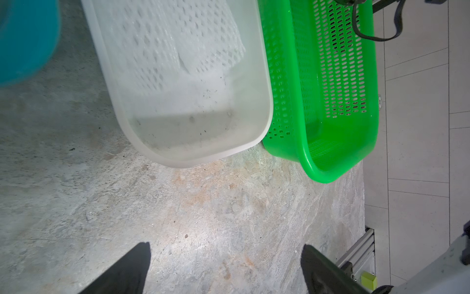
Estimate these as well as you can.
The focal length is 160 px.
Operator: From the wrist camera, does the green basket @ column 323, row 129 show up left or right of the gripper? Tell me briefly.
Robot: Looks like right.
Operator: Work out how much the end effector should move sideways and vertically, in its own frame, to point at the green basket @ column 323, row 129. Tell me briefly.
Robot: Go 8.6 inches right and 1.3 inches down.
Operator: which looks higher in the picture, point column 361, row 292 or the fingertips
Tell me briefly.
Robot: The fingertips are higher in the picture.
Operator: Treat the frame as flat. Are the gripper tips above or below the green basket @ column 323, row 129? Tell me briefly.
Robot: In the frame, the gripper tips are below the green basket @ column 323, row 129.
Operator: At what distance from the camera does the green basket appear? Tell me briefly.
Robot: That's 14.7 inches.
